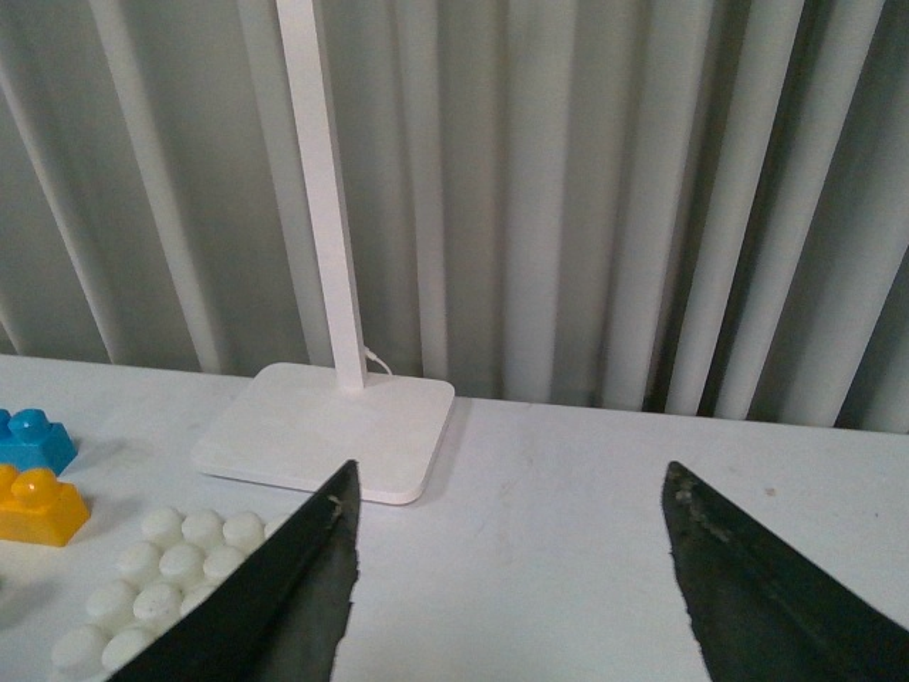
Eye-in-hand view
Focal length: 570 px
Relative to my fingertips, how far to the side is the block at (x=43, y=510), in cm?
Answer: 30.3 cm left
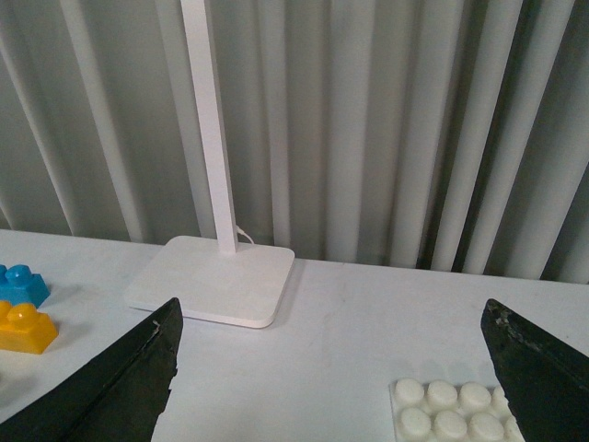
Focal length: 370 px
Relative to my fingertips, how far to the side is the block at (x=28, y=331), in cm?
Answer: 30.3 cm left
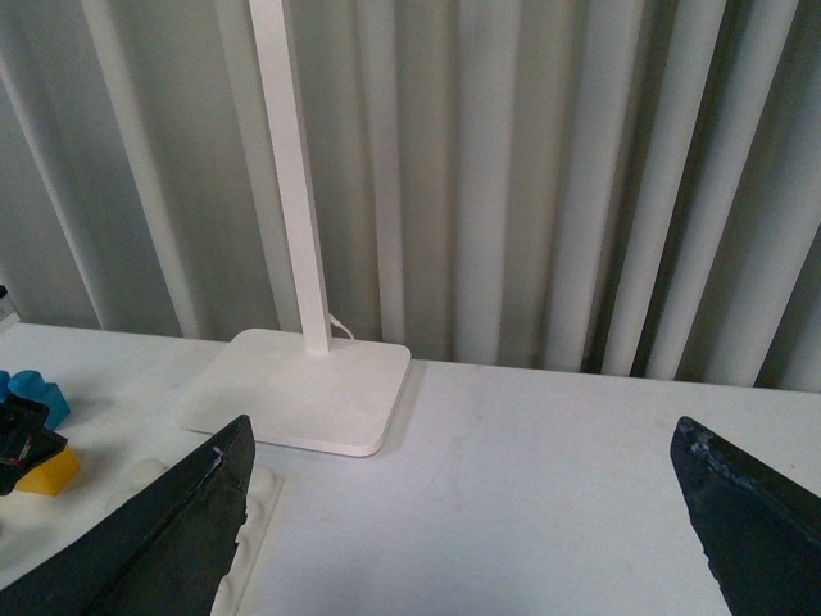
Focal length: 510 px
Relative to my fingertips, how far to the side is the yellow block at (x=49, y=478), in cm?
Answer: 30.0 cm left
